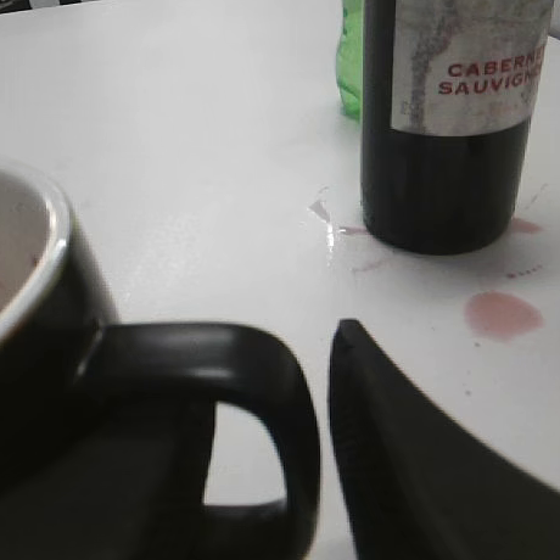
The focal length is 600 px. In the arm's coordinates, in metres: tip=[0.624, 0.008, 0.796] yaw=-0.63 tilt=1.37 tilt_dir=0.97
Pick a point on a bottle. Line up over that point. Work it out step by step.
Bottle: at (454, 45)
Going straight down, the gripper lands at: (296, 490)
Offset right in the picture ≈ 0.059 m
Offset up in the picture ≈ 0.092 m
Picture right, in the arm's axes = (cos(yaw), sin(yaw)) = (cos(-0.63), sin(-0.63)) = (0.808, -0.589)
Picture up, in the arm's axes = (-sin(yaw), cos(yaw)) = (0.589, 0.808)
Move = offset right × picture right + offset up × picture up = 0.059 × (0.808, -0.589) + 0.092 × (0.589, 0.808) = (0.102, 0.040) m
Target = tip + move = (0.624, 0.008) + (0.102, 0.040) = (0.726, 0.048) m
Length of the move = √(0.102² + 0.040²) = 0.110 m
Lined up to begin with (within 0.02 m)? 0.110 ≥ 0.02, so no
